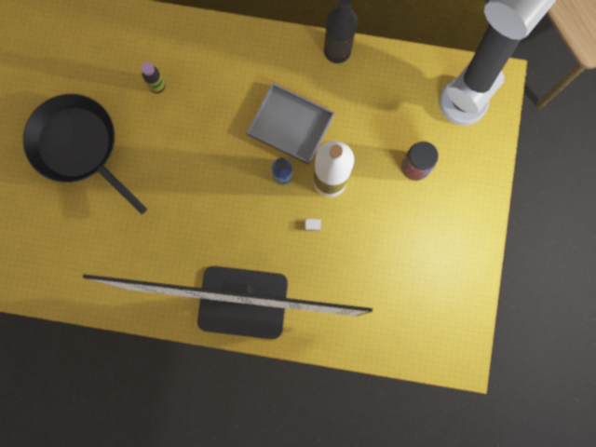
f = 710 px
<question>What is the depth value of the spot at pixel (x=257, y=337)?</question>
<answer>6.0 feet</answer>
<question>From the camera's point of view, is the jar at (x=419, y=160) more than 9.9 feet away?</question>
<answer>no</answer>
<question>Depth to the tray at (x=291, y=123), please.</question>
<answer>6.3 feet</answer>
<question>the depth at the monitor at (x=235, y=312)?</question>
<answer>6.0 feet</answer>
